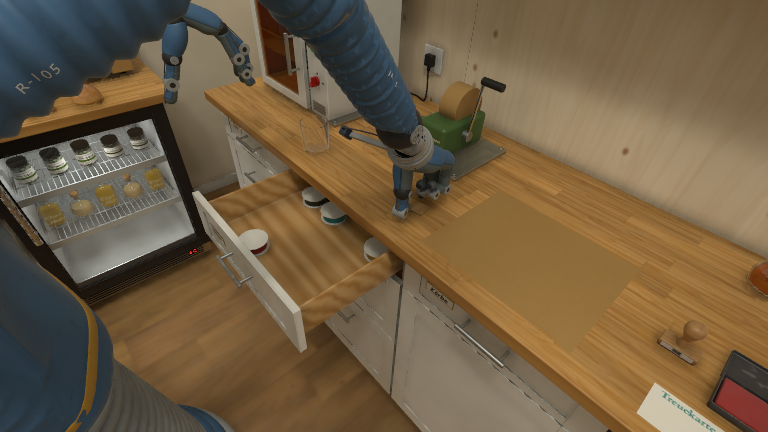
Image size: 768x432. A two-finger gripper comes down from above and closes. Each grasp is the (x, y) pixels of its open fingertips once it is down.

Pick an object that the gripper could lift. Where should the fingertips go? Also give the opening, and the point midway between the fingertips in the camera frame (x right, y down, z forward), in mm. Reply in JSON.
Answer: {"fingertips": [[669, 322], [711, 349]], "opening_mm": 65, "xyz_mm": [513, 201, 655]}

